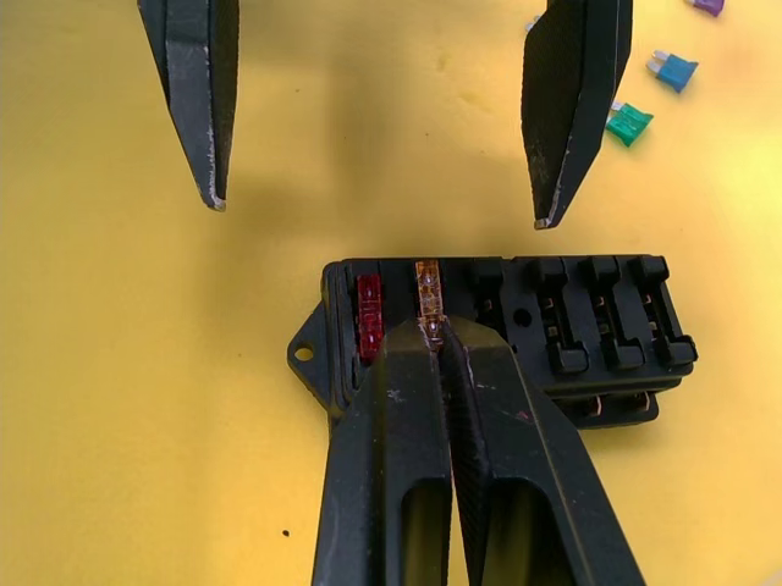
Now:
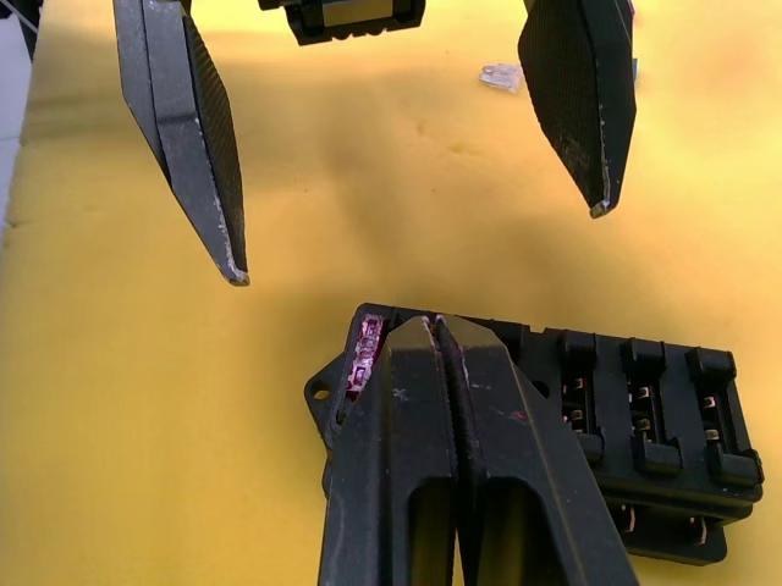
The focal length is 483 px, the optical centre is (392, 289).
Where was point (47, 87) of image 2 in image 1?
out of view
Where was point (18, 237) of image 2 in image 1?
out of view
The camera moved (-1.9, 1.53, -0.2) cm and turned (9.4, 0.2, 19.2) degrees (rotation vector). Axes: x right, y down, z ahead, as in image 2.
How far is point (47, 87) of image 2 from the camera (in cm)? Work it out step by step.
Same point in image 1: out of view, so can't triangulate
Depth by eye ≈ 20.3 cm
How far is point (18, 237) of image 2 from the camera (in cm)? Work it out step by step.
Same point in image 1: out of view, so can't triangulate
Depth by eye ≈ 15.7 cm
